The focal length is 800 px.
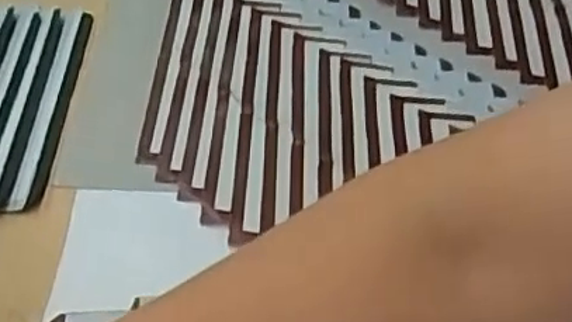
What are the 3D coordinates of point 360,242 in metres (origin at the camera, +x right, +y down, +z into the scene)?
(0.029, 0.032, 0.317)

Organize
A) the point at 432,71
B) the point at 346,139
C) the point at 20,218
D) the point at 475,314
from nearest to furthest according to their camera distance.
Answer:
the point at 475,314, the point at 20,218, the point at 346,139, the point at 432,71

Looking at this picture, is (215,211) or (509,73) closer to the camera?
(215,211)

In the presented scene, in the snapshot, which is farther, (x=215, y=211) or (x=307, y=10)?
(x=307, y=10)

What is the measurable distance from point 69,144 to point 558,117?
0.38 metres

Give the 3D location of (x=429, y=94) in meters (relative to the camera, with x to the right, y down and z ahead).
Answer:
(0.106, -0.049, 0.606)

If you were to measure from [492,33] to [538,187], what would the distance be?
1.306 ft

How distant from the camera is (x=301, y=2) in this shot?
2.321 feet

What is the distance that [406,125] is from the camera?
0.59 metres

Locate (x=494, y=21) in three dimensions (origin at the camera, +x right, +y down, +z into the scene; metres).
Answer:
(0.171, -0.114, 0.677)

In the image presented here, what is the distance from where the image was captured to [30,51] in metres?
0.67

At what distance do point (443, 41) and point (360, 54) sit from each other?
79mm

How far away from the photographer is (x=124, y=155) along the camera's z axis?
0.56 metres

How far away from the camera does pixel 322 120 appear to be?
58.4cm

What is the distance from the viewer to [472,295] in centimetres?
30.4

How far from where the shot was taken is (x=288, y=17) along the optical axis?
68.2 cm

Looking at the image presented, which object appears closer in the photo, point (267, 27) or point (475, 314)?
point (475, 314)

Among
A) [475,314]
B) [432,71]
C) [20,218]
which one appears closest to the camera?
[475,314]

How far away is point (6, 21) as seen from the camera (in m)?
0.67

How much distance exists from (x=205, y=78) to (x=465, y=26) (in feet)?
0.73

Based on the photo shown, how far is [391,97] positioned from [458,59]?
0.08m

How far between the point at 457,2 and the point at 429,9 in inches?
0.98

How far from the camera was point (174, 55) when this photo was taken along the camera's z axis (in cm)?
64.5
